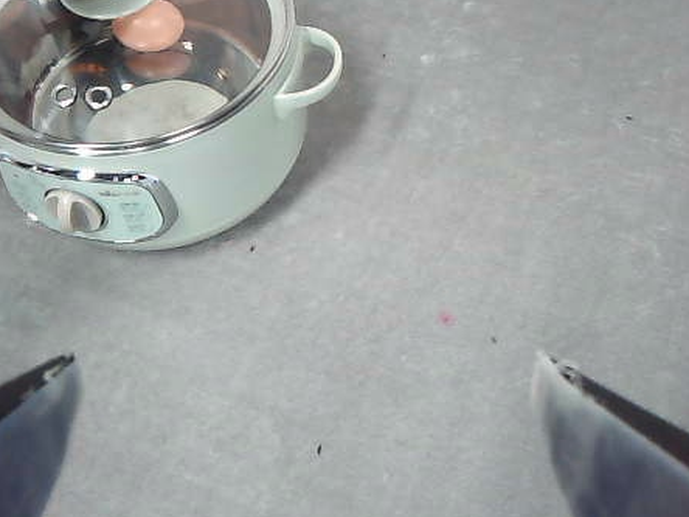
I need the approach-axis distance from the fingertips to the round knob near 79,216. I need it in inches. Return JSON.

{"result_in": 12.7}

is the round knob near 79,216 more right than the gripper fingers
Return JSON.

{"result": false}

